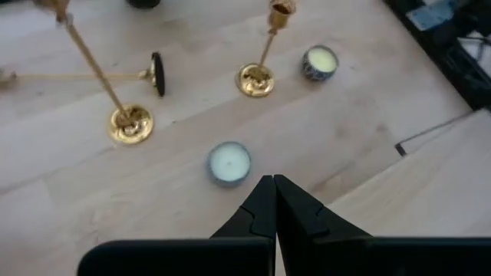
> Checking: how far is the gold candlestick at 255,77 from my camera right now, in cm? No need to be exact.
43 cm
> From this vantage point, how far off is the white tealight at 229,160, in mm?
354 mm
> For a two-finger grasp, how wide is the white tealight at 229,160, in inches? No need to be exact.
2 in
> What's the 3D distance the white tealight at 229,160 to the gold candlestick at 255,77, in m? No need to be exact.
0.16 m
